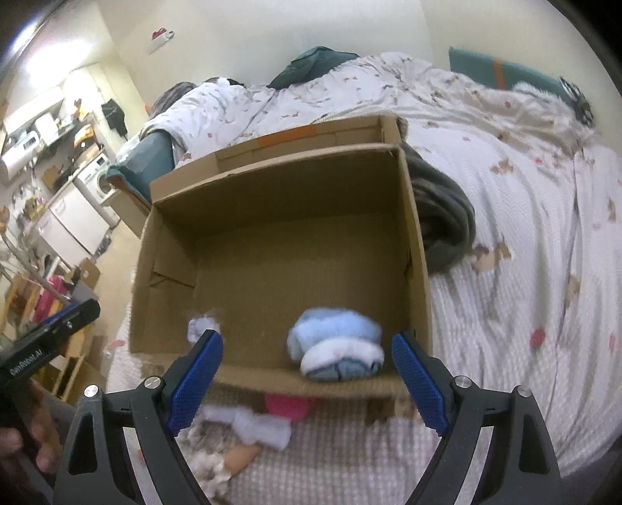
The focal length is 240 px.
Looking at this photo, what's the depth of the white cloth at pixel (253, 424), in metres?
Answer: 0.175 metres.
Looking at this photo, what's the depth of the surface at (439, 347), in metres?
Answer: 0.204 metres.
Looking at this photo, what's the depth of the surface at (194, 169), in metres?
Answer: 0.322 metres.
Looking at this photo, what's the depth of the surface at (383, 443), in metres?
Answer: 0.153 metres.
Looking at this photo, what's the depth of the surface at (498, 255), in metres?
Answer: 0.225 metres.
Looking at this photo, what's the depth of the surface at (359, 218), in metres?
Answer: 0.270 metres.
